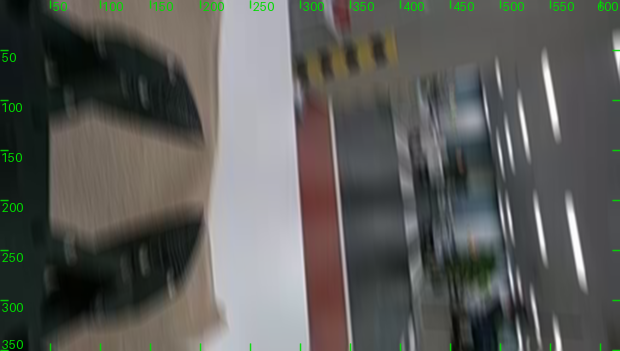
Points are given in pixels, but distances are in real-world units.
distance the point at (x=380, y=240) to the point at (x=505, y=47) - 10 feet.
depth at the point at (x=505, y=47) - 7 feet.
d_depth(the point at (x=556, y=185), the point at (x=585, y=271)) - 3 feet.
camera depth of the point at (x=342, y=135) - 12 feet.
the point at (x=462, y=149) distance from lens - 37 feet.
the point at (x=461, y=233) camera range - 39 feet.
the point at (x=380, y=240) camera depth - 15 feet.
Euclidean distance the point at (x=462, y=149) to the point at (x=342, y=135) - 30 feet.
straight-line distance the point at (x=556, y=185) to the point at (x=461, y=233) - 22 feet.
